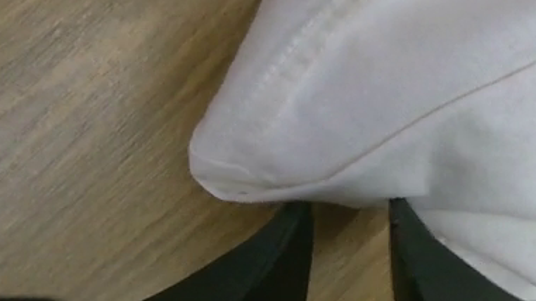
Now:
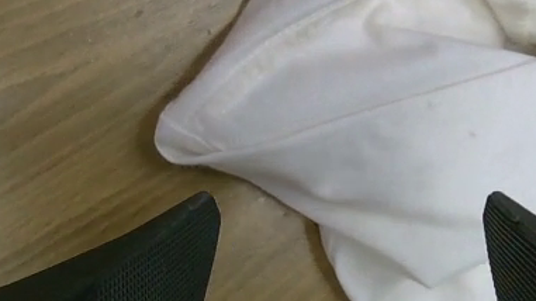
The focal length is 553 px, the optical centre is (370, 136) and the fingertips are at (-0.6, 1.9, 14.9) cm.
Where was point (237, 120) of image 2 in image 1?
[286, 142]
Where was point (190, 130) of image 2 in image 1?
[230, 161]
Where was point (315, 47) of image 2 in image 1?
[384, 4]
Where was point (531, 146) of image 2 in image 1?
out of view
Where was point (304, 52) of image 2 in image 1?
[367, 18]
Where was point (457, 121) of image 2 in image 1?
out of view
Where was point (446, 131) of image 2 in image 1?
out of view
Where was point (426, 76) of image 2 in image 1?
out of view
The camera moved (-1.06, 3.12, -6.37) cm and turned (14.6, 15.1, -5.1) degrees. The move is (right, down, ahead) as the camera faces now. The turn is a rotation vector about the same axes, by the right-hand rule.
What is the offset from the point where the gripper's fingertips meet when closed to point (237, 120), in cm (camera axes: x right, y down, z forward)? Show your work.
In image 1: (286, 142)
Lens distortion: small
Corrected for the turn = (286, 142) rotated by (-14.6, -15.1, 5.1) degrees = (113, 278)
Disparity in y = 278 - 120 = 158 px
Pixels from centre = 278 - 136 = 142 px
Depth = (focal length * move down - pixels from centre * move ahead) / disparity = (553 * 3.12 - 142 * (-6.37)) / 158 = (1725.36 - (-904.54)) / 158 = 2629.9 / 158 = 16.6 cm
Right of the camera = (x - centre x) * depth / focal length = (237 - 370) * 16.6 / 553 = -4.0 cm
Down from the camera = (y - centre y) * depth / focal length = (120 - 136) * 16.6 / 553 = -0.5 cm
From the fingertips = (right, down, depth) - fingertips = (-4.0, -0.5, 16.6) - (-0.6, 1.9, 14.9) = (-3.4, -2.4, 1.7) cm
Between the fingers? no
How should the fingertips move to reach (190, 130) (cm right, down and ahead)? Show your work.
In image 1: (230, 161)
Lens distortion: small
Corrected for the turn = (230, 161) rotated by (-14.6, -15.1, 5.1) degrees = (39, 297)
Disparity in y = 297 - 130 = 167 px
Pixels from centre = 297 - 136 = 161 px
Depth = (focal length * move down - pixels from centre * move ahead) / disparity = (553 * 3.12 - 161 * (-6.37)) / 167 = (1725.36 - (-1025.57)) / 167 = 2750.93 / 167 = 16.5 cm
Right of the camera = (x - centre x) * depth / focal length = (190 - 370) * 16.5 / 553 = -5.4 cm
Down from the camera = (y - centre y) * depth / focal length = (130 - 136) * 16.5 / 553 = -0.2 cm
From the fingertips = (right, down, depth) - fingertips = (-5.4, -0.2, 16.5) - (-0.6, 1.9, 14.9) = (-4.8, -2.1, 1.6) cm
Between the fingers? no
